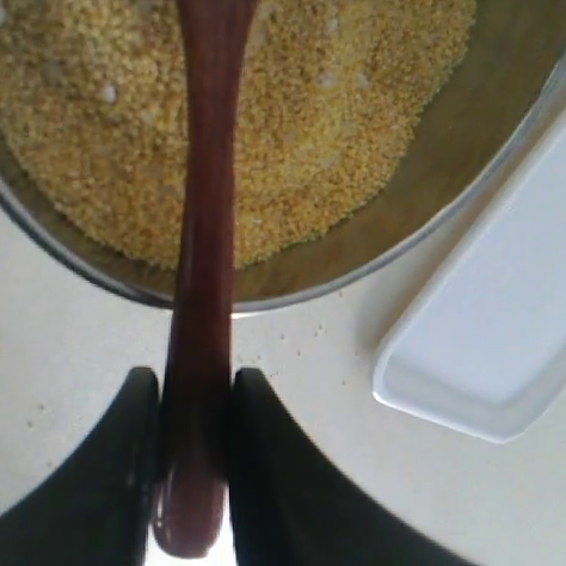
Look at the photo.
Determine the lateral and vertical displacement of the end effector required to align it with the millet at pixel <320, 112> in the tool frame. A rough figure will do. Approximately 3 centimetres to the right and 5 centimetres up.
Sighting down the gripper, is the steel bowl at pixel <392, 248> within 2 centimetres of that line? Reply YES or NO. NO
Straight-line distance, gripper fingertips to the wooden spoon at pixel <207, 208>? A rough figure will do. That's about 4 centimetres.
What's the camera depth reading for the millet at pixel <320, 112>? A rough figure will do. It's roughly 13 centimetres from the lens.
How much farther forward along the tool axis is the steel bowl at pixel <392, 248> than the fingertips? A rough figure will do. Estimated 3 centimetres.
